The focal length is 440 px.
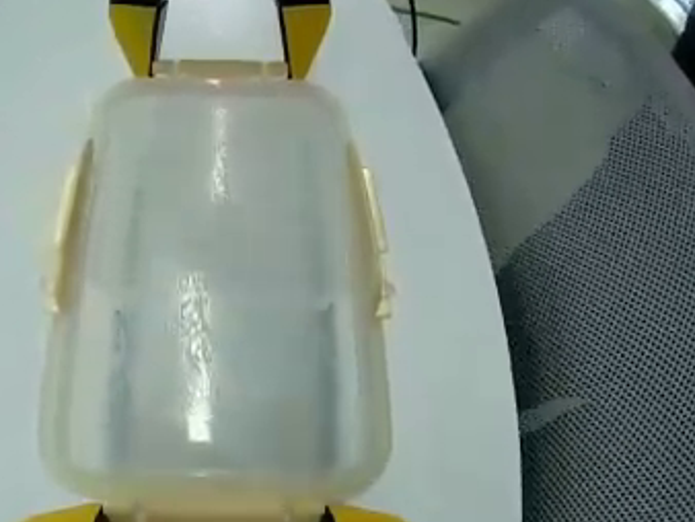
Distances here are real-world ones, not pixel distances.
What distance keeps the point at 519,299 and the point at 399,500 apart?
0.169m

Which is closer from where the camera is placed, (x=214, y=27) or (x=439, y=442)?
(x=439, y=442)

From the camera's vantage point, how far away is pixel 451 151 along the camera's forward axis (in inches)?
12.44

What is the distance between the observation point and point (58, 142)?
0.241 metres

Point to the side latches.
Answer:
(66, 229)

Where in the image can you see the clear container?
[212, 290]

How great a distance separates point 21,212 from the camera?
0.696 feet

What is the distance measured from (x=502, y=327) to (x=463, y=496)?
10.1cm

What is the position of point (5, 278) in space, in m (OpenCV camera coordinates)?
(-0.191, 0.006, 0.192)

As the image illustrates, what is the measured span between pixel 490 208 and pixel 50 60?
38.2 cm

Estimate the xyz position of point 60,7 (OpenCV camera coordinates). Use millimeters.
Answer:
(-268, -276, 322)

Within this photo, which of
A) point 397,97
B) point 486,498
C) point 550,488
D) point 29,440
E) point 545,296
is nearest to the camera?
point 29,440

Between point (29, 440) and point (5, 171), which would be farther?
point (5, 171)

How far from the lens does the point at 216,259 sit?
183 mm

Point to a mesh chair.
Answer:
(638, 342)

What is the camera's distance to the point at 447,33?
1.150 ft

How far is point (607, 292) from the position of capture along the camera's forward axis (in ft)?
0.812

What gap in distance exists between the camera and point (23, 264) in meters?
0.199

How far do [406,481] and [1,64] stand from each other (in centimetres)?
44.8

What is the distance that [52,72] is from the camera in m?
0.273
